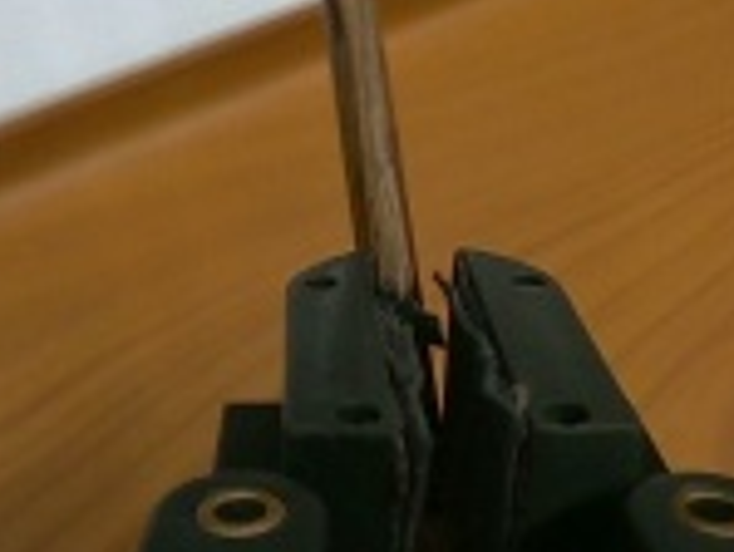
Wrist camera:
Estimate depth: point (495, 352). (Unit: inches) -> Approximately 3.5 in.
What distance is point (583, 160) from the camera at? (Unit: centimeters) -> That's 22.1 cm.
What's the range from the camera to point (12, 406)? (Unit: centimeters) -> The depth is 16.3 cm.
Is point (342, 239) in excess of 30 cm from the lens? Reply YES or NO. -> NO
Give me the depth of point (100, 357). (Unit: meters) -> Close to 0.172 m.
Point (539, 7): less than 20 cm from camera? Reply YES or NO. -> NO
